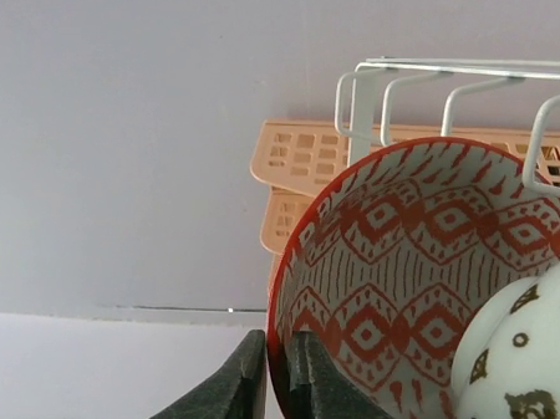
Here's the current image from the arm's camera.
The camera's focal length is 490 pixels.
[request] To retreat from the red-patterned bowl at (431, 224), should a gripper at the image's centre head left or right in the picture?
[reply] Left
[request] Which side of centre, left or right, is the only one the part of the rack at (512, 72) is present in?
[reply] Right
